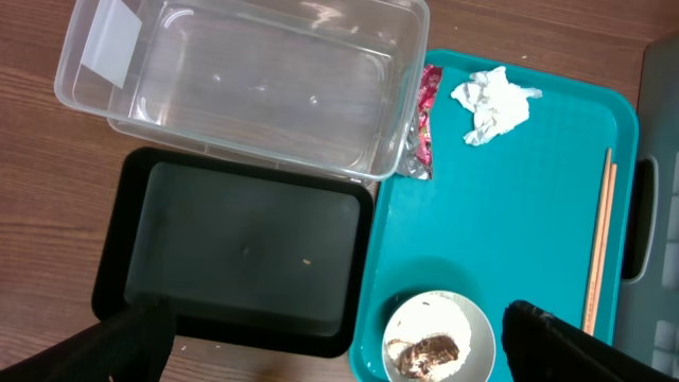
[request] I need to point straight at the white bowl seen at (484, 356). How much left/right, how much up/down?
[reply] Approximately 158 mm to the right and 253 mm down.
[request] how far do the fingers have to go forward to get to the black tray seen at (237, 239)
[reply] 261 mm ahead.
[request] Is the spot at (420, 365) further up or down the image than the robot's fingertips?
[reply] In the image, the spot at (420, 365) appears further down.
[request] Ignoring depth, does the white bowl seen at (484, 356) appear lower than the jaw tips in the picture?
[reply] Yes.
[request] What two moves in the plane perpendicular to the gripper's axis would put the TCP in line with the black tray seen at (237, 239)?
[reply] The in-plane displacement from the gripper axis to the black tray seen at (237, 239) amounts to 119 mm to the left and 151 mm down.
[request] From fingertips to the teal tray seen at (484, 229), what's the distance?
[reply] Something like 368 mm.
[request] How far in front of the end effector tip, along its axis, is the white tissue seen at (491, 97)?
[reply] 340 mm forward.
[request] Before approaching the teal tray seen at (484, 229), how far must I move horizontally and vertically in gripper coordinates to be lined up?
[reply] The in-plane displacement from the gripper axis to the teal tray seen at (484, 229) amounts to 175 mm to the right and 153 mm down.
